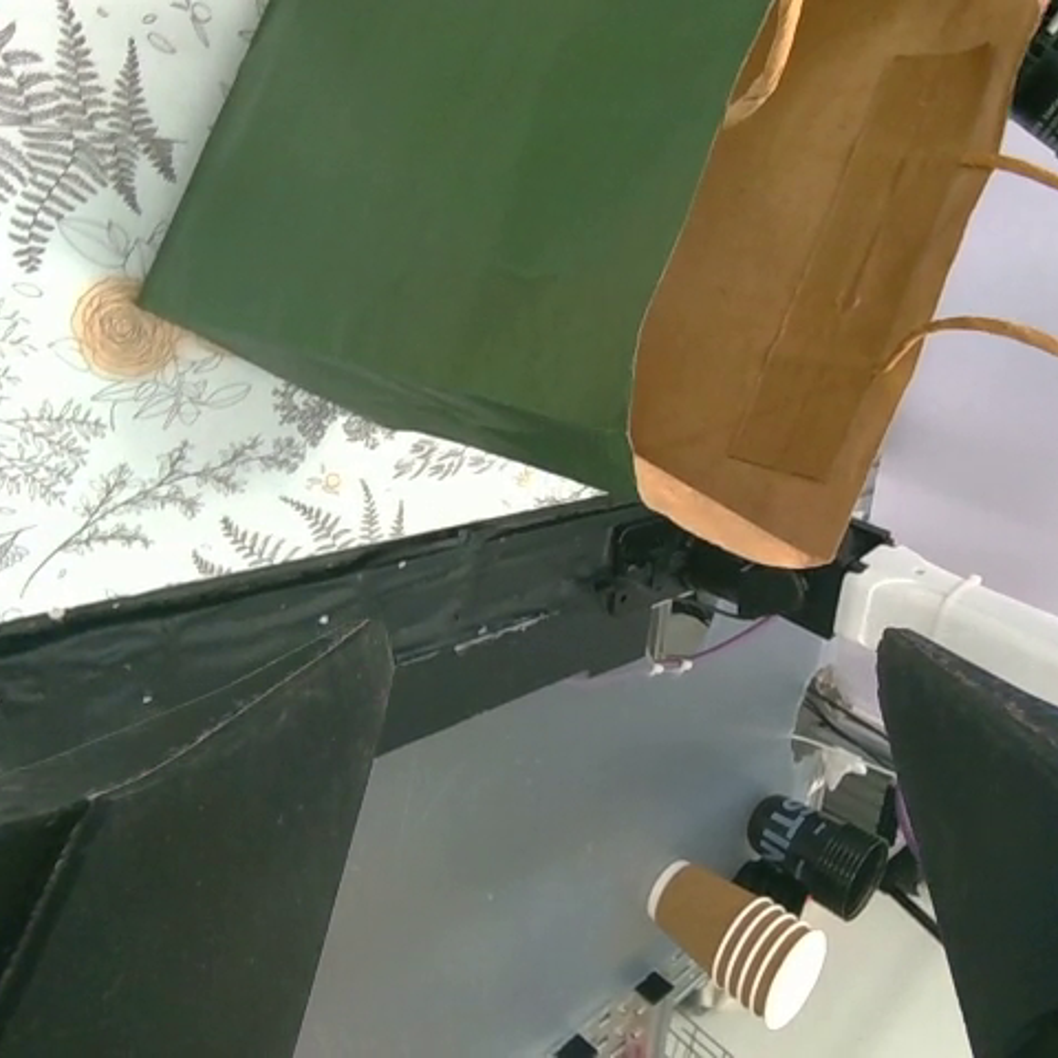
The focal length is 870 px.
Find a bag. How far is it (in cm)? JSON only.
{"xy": [501, 225], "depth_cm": 21.3}
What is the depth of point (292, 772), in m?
0.109
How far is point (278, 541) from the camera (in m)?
0.421
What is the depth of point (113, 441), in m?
0.352
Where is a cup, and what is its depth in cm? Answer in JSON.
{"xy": [759, 953], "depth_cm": 72.8}
